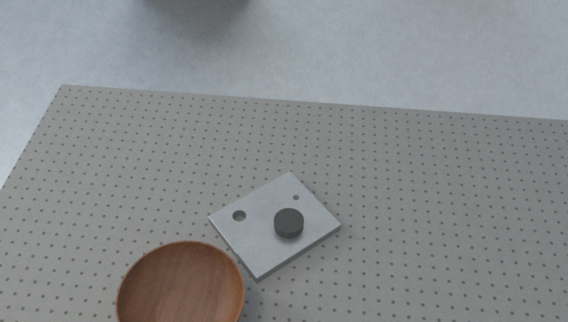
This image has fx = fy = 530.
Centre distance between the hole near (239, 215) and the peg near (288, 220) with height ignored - 6.7 centimeters
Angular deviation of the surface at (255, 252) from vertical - 90 deg
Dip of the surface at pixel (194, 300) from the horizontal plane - 0 deg
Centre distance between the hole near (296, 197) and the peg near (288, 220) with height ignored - 4.8 centimeters
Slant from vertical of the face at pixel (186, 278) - 58 deg
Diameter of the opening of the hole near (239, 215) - 1.8 centimeters
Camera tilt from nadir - 42 deg
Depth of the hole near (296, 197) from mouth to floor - 0.6 centimeters
